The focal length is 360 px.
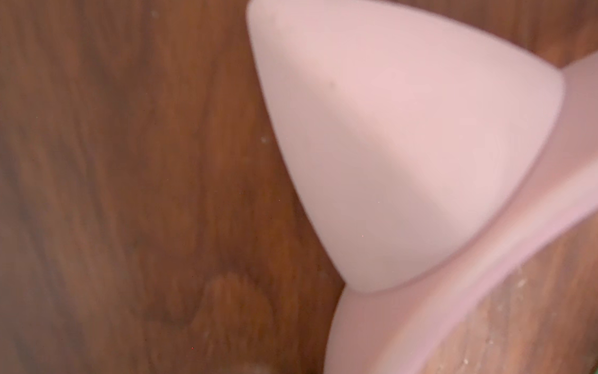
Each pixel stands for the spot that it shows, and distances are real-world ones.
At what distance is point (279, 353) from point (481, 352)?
0.200ft

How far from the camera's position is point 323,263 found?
8.1 centimetres

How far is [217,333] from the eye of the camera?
3.32 inches

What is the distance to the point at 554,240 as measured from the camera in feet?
0.289

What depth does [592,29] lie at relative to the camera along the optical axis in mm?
69

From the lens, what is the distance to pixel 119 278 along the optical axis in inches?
3.00

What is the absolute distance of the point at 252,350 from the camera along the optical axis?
88 millimetres

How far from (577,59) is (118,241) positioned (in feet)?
0.331

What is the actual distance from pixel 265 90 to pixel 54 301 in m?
0.056

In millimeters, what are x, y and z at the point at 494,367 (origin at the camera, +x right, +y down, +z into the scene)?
(62, 53, 104)

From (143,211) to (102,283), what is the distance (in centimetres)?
1.7

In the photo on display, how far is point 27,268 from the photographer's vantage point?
0.073 metres

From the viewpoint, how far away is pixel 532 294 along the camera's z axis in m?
0.094

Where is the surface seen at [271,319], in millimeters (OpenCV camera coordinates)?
(-6, 29, 85)

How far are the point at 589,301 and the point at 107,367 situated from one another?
13.3cm

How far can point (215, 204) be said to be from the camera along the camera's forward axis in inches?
2.87

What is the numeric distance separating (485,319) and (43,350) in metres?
0.106

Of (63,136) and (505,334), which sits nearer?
(63,136)

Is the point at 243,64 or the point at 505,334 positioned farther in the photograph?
the point at 505,334

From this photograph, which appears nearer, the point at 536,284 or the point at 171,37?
the point at 171,37

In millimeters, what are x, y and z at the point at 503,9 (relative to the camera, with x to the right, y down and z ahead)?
(40, -32, 65)
